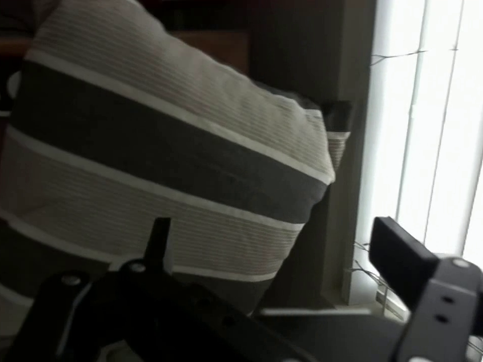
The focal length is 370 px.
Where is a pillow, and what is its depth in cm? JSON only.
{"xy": [162, 151], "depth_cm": 36.0}
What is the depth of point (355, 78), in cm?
51.3
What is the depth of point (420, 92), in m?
0.47
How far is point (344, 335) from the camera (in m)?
0.09
